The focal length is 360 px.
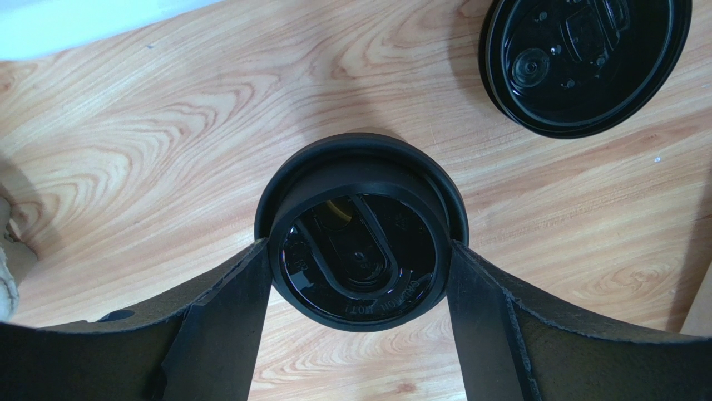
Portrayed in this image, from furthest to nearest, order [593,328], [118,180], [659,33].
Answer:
[118,180] → [659,33] → [593,328]

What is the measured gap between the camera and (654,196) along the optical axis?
0.229m

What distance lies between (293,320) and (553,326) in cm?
24.9

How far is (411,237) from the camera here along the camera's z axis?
13.4 cm

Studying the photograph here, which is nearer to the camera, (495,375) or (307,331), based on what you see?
(495,375)

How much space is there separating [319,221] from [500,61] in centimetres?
11.7

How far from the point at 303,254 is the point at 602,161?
0.196m

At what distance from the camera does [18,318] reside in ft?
1.002

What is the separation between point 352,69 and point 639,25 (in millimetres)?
144

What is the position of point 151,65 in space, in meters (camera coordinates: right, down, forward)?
(-0.126, -0.083, 0.215)

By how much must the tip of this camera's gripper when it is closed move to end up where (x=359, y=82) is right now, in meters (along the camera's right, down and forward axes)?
(0.000, -0.090, 0.063)

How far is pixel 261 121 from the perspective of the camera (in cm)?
22.5

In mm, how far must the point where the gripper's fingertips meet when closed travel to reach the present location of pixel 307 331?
170

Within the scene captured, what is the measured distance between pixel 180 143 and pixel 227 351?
0.178 m

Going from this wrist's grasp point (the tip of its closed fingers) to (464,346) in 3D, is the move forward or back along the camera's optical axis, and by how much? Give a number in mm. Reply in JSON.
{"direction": "back", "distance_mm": 30}

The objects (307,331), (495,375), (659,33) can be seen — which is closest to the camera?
(495,375)

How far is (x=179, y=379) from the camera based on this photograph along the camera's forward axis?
7.2cm

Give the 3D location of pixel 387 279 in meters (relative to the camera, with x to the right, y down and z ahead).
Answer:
(0.010, 0.029, 0.141)

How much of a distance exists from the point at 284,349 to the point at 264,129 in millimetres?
184

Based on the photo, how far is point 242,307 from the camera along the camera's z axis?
0.108 metres

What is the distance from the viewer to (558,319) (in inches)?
2.83

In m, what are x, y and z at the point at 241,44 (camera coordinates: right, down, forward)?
(-0.069, -0.092, 0.208)

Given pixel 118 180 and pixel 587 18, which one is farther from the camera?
pixel 118 180

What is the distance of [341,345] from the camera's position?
0.295 meters

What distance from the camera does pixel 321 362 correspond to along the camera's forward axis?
305 millimetres

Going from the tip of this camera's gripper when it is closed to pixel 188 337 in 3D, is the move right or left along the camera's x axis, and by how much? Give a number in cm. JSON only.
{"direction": "left", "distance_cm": 3.5}

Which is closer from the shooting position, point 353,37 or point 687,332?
point 353,37
